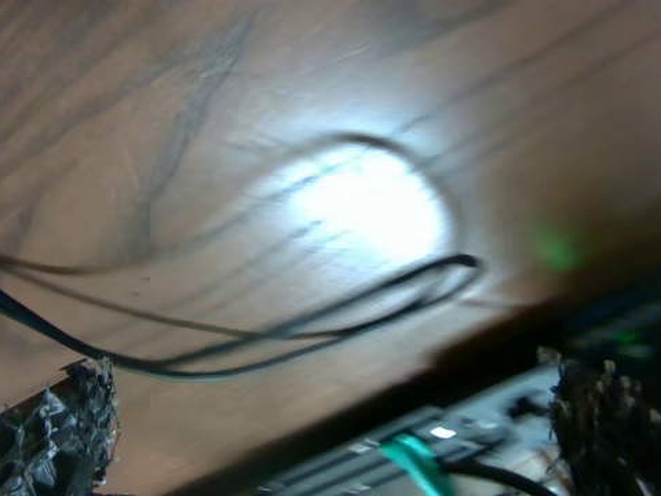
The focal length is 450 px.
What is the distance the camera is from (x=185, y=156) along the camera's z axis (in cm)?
17.2

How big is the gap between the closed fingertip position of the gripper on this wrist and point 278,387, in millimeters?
172

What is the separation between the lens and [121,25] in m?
0.144

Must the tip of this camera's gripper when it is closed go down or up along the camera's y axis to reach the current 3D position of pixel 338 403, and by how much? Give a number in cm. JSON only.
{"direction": "down", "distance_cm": 5.9}

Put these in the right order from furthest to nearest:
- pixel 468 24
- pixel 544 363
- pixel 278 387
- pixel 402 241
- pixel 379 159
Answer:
pixel 278 387 → pixel 544 363 → pixel 402 241 → pixel 379 159 → pixel 468 24

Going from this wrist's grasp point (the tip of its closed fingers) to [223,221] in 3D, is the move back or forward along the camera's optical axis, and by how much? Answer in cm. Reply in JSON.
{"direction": "forward", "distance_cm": 9.5}

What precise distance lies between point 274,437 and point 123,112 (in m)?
0.216

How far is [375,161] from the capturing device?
7.10 inches

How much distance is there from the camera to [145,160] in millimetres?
171

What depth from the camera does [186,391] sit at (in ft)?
0.829

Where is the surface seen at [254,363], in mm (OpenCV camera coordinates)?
(-42, 63, 244)

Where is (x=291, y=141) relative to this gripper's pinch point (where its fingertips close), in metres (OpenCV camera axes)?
(-0.013, -0.075, 0.077)

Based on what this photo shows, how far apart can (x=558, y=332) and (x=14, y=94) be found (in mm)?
276

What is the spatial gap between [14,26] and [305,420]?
242 mm

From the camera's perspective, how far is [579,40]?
160 millimetres

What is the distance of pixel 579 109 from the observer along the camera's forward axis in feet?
0.575

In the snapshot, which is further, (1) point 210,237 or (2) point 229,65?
(1) point 210,237

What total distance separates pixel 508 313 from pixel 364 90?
14.4 centimetres

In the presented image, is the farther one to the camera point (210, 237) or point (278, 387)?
point (278, 387)

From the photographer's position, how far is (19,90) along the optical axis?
15.2 cm

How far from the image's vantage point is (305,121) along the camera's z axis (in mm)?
168

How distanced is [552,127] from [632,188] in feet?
0.177

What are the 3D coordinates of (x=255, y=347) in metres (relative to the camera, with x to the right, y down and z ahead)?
(-0.040, 0.053, 0.237)

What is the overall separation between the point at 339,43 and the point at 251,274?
0.352 feet

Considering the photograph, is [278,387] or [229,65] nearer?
[229,65]

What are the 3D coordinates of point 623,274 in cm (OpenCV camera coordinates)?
(14.9, 1.4, 22.9)

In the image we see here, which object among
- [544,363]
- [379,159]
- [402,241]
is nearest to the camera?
[379,159]
